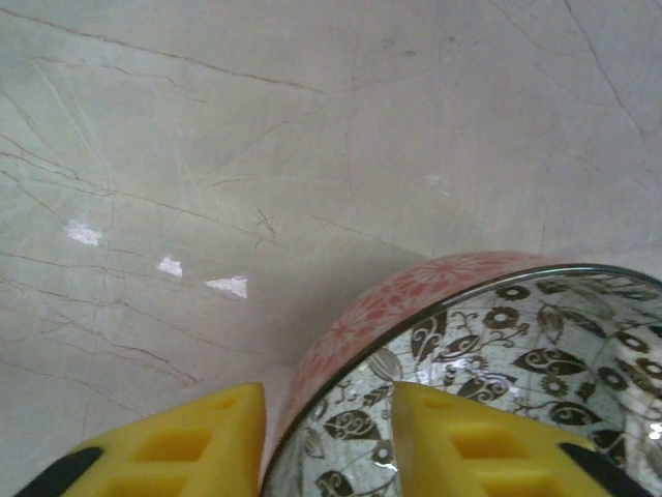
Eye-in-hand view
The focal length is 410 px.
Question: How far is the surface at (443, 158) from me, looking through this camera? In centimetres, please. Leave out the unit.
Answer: 12.1

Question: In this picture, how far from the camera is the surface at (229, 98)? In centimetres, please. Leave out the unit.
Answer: 10.3

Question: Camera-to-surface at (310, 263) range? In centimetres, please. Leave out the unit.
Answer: 12.5

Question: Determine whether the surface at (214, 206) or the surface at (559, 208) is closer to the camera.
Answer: surface at (214, 206)

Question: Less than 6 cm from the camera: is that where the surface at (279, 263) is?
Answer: No

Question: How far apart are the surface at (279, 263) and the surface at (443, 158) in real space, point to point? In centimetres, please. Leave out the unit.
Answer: 5.8

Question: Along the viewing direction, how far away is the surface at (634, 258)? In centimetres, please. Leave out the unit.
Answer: 14.9

